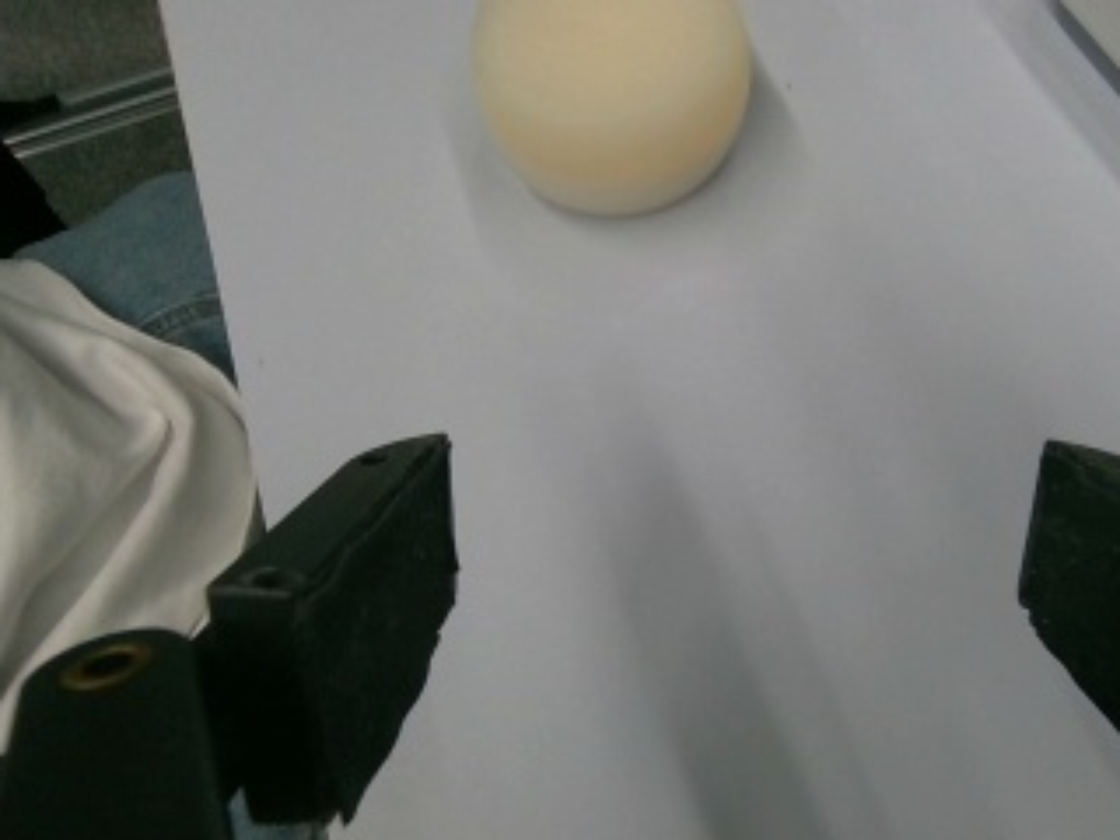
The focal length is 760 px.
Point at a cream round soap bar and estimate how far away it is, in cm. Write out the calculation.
Location: (610, 78)
Edge pixels: (481, 106), (743, 106)
Apparent size = 743 - 481 = 262 px
Physical size ~ 6.0 cm
Distance from the camera = focal length * physical size / apparent size = 760 * 6.0 / 262 = 17.4 cm
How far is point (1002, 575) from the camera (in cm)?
15.7
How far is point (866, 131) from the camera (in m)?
0.197
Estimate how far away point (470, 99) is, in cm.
21.2
